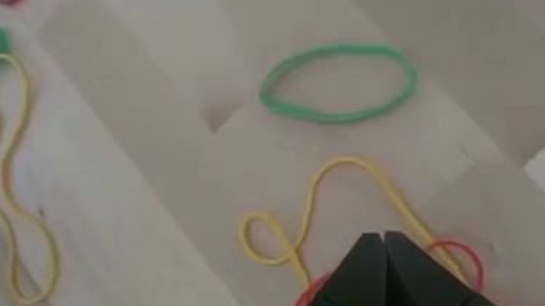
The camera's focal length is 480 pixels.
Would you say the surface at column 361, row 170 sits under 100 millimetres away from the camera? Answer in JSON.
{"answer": false}

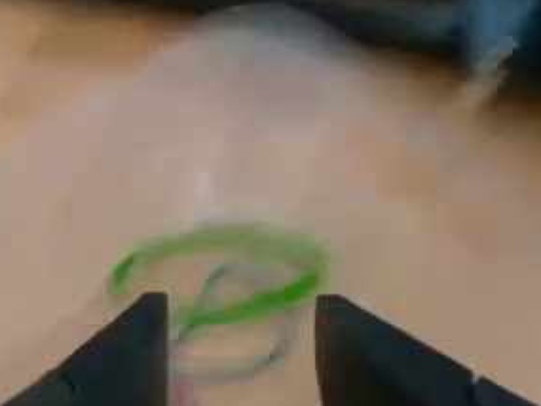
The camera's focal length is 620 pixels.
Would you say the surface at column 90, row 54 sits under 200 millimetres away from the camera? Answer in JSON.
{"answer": false}

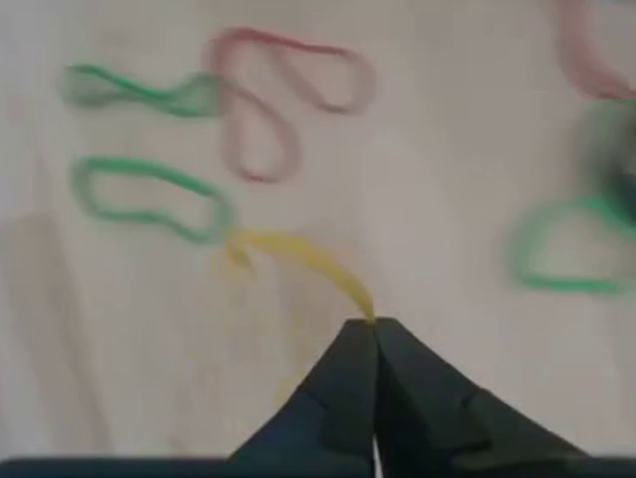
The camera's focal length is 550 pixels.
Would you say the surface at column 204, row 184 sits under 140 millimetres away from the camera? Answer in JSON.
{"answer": false}

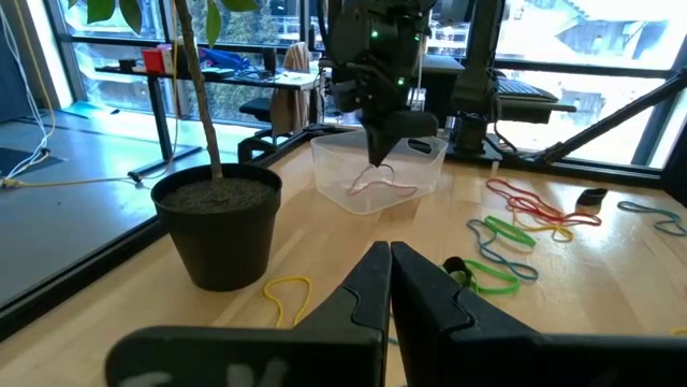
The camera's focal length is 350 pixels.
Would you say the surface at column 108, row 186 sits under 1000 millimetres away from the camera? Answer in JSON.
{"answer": false}

